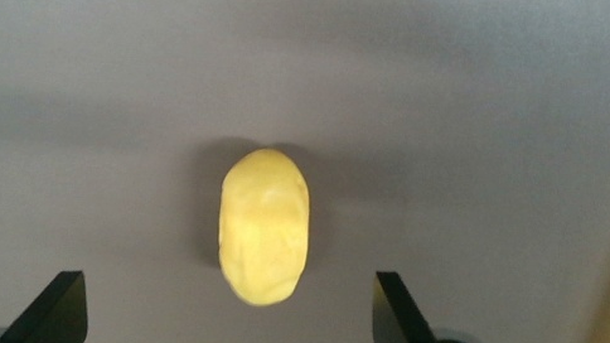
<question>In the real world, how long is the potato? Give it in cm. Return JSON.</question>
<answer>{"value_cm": 9}</answer>
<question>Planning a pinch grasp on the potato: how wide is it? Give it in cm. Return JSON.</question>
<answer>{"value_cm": 5}</answer>
